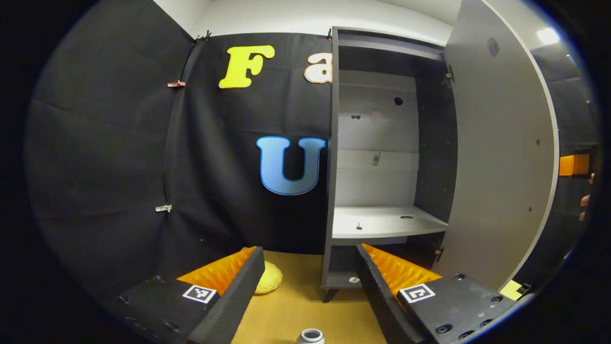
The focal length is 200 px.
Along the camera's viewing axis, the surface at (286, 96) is 34.5 inches out.
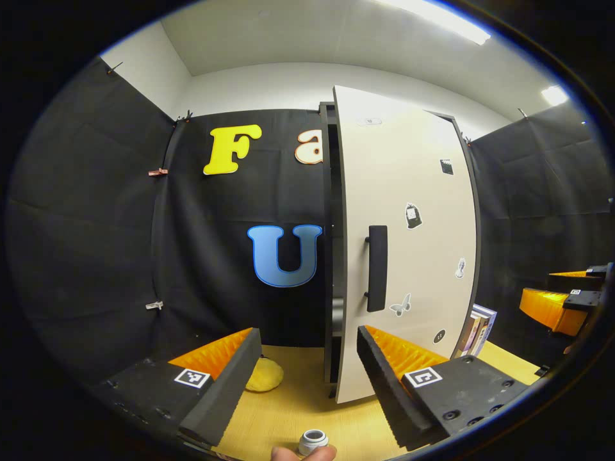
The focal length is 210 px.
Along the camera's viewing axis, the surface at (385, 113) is 12.5 inches out.
